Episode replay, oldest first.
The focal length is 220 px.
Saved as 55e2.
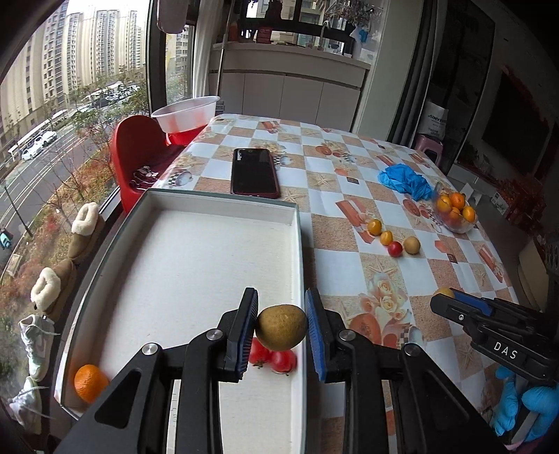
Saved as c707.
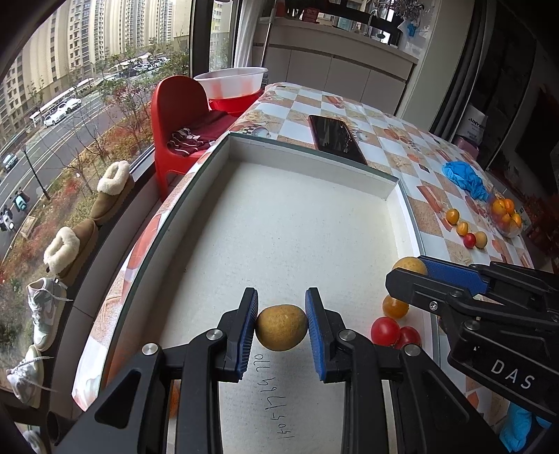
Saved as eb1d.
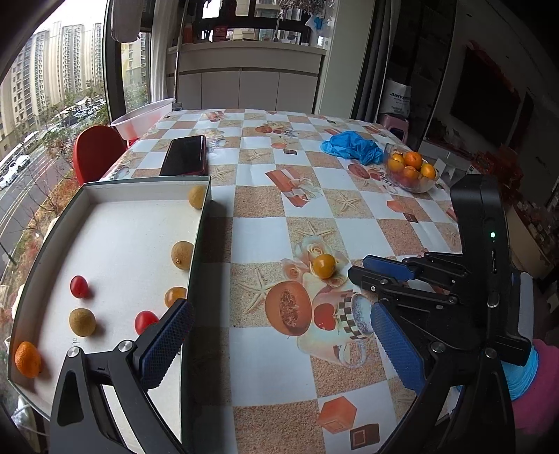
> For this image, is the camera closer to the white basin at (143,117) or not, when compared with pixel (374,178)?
no
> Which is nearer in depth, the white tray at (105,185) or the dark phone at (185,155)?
the white tray
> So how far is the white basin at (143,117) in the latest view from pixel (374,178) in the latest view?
approximately 40.9 inches
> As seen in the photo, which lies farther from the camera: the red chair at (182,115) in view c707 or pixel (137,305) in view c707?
the red chair at (182,115) in view c707
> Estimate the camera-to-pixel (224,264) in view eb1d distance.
approximately 8.1 inches
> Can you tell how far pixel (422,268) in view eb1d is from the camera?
approximately 6.8 inches
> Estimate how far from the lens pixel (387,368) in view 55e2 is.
approximately 2.5 inches
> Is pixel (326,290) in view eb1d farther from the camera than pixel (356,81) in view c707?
no
